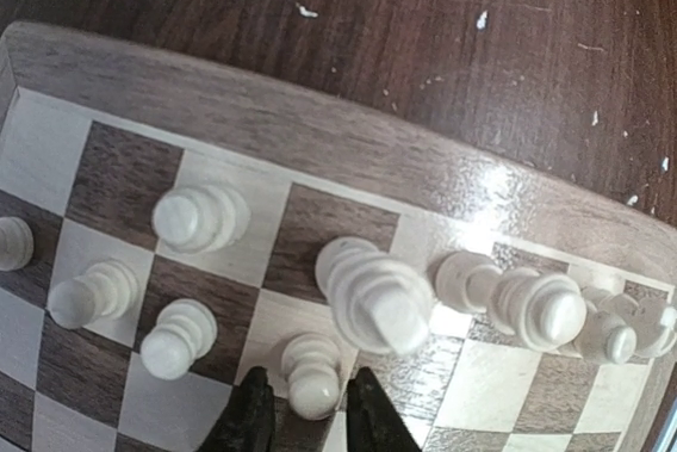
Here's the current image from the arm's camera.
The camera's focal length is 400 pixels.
the board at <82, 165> forward offset from fingertips along the gripper's axis (centimeters):
3
lateral correction for the white pawn at <182, 338> (centimeters):
left 3
the board L/R of the jaws:
left
Image-frame vertical shift to point the jaws at the white pawn at <182, 338>:
up
